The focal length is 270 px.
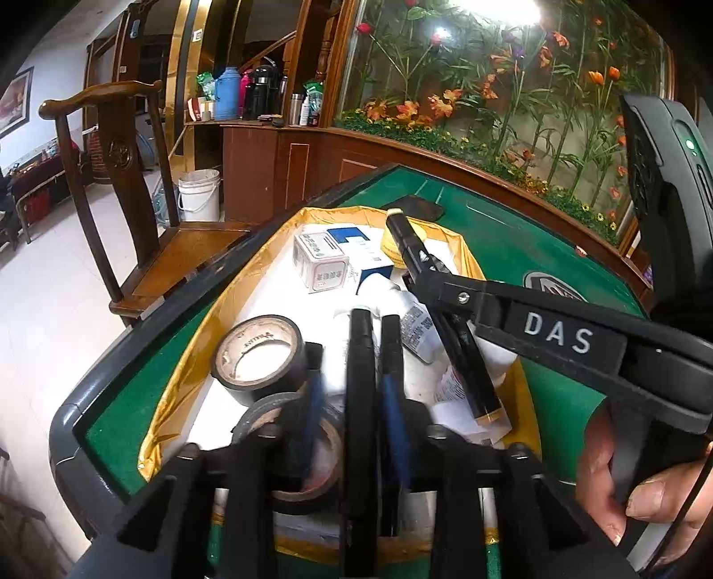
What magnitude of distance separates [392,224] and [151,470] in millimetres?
197

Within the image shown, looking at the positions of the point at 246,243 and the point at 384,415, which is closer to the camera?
the point at 384,415

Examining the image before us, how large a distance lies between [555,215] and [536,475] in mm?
1443

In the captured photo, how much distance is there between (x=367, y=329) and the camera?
148 millimetres

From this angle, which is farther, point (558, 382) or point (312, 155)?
point (312, 155)

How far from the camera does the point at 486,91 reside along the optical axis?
2.843 feet

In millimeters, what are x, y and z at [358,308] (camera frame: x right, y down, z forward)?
(4, 1, 165)

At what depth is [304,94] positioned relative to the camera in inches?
45.87

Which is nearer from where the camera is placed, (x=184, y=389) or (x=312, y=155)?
(x=184, y=389)

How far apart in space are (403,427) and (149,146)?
12.209 feet

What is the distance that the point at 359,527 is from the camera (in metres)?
0.07

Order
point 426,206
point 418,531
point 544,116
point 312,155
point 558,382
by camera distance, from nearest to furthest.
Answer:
point 418,531, point 558,382, point 426,206, point 544,116, point 312,155

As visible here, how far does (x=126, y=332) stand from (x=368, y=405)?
0.19m

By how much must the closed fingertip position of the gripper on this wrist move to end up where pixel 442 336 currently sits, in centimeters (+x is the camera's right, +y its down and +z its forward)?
(4.9, -1.9, 1.0)

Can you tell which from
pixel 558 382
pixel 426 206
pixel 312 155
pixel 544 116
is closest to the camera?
pixel 558 382

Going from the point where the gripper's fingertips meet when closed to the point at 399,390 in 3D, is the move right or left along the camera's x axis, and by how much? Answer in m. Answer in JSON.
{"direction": "right", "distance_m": 0.020}

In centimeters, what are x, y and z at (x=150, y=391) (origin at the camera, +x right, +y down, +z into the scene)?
(-13.1, 5.4, 13.6)

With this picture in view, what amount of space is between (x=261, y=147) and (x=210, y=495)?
5.129 feet

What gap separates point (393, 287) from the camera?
20.6 cm

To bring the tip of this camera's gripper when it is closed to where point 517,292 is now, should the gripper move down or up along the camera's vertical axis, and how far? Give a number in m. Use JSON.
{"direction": "up", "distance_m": 0.039}

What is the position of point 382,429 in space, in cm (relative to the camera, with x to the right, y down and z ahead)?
(1.3, 5.1, 10.7)

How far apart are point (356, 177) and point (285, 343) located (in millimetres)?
420

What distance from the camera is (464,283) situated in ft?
0.38

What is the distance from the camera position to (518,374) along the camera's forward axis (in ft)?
0.47

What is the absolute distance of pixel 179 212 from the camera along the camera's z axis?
5.160 feet

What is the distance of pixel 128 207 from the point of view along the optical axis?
1.531 feet

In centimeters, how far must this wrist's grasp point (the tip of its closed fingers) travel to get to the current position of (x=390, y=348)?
2.7
